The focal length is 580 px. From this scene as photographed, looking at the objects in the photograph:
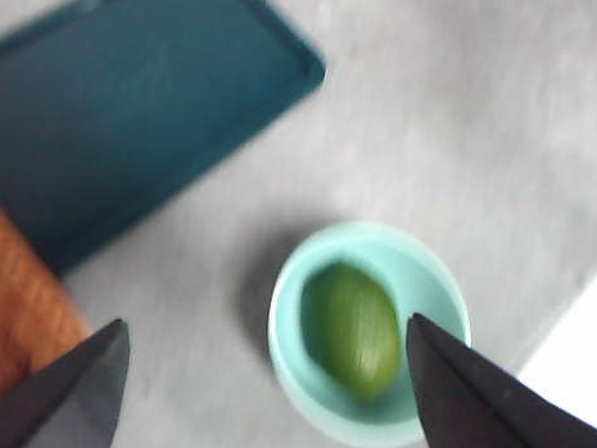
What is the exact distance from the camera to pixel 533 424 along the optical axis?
0.083 m

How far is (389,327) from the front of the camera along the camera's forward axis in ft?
1.175

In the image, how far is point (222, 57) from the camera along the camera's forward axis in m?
0.433

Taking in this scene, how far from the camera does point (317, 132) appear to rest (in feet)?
1.433

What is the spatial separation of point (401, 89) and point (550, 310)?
0.201m

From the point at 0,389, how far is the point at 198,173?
17.5cm

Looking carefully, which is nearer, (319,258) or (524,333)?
(319,258)

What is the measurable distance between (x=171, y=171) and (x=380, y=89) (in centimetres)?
18.3

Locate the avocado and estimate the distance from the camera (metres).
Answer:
(351,327), 0.354 metres

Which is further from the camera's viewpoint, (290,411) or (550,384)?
(550,384)

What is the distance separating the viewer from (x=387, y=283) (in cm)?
38.9

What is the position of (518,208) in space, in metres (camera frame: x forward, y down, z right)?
(0.462, -0.012, 0.170)

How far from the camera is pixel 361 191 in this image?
43.1 centimetres

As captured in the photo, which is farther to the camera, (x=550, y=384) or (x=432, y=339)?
(x=550, y=384)

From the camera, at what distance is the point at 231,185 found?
0.405 metres

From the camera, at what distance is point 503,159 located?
0.474m

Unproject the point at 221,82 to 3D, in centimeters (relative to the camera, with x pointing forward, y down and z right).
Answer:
(42.5, -10.5, -5.7)

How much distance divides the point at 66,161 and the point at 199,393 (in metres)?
0.172
